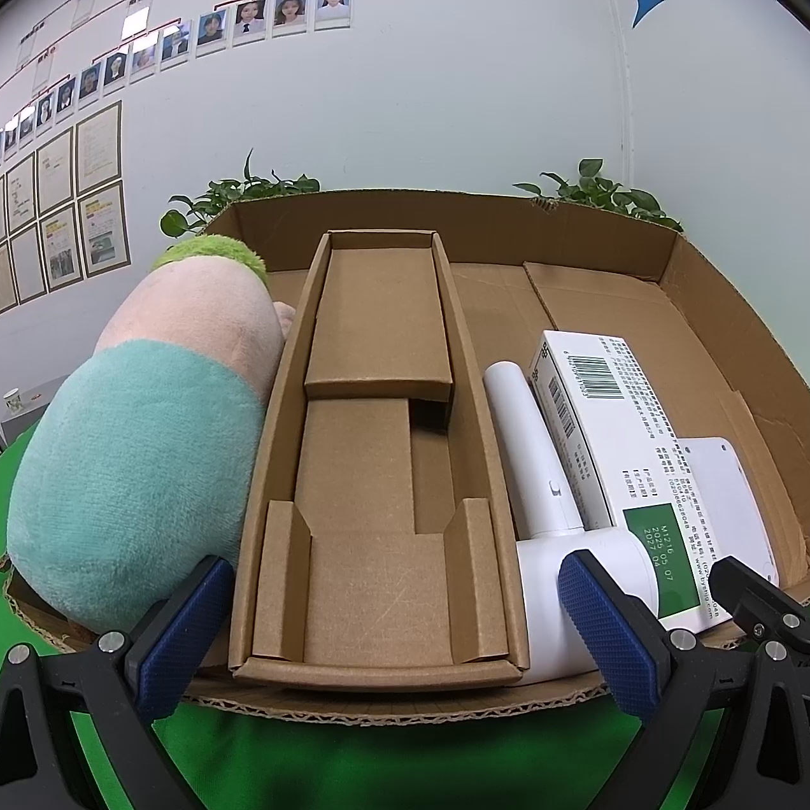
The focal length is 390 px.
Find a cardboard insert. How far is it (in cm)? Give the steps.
Pixel: (378, 561)
Endpoints: (257, 459), (499, 463)
Span in pixels = √((499 − 257)² + (463 − 459)²) = 242 px
Real span ≈ 8.5 cm
Depth = focal length × real span ÷ span in pixels = 390 × 8.5 ÷ 242 = 13.7 cm
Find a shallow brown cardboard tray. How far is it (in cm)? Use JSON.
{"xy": [530, 234], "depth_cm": 32.3}
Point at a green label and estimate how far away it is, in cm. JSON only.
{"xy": [654, 524], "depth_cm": 14.5}
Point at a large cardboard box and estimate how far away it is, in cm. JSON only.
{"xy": [526, 271], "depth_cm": 34.1}
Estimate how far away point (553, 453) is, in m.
0.174
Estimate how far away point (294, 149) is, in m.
0.900
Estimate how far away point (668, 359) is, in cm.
27.0
